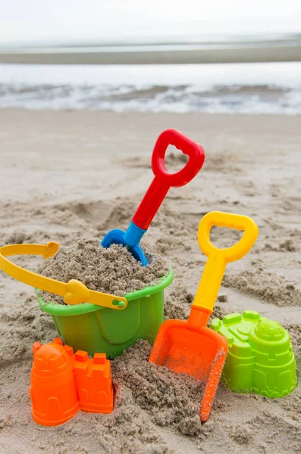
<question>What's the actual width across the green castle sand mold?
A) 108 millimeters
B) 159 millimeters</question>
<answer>A)</answer>
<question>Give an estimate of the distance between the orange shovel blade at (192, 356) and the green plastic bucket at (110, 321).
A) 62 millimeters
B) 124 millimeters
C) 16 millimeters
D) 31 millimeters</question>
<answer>B)</answer>
